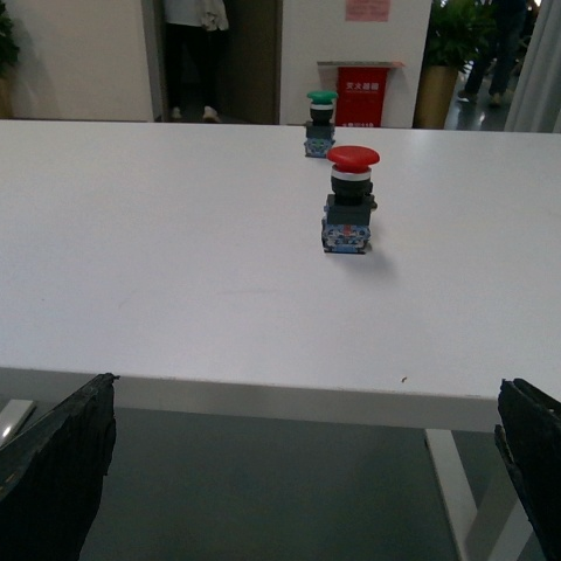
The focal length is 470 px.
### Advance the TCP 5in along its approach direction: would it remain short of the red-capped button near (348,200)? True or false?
true

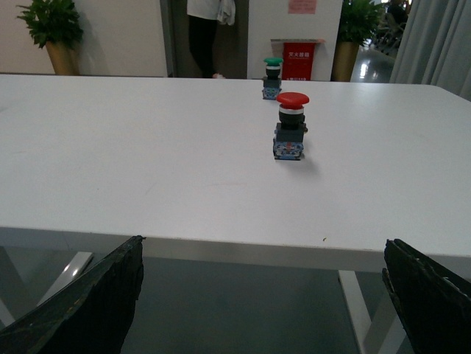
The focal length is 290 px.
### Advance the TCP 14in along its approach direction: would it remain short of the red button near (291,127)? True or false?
false

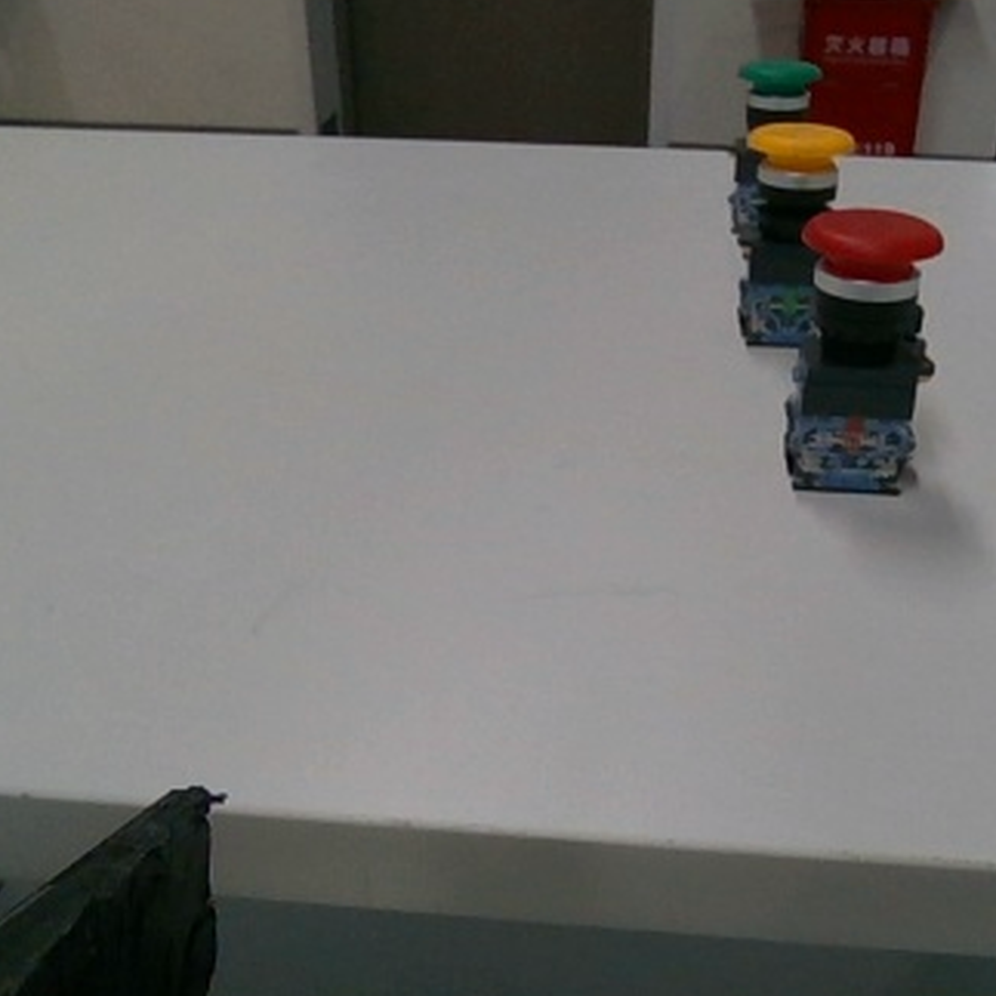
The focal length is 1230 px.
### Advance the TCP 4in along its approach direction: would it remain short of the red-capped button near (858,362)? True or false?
true

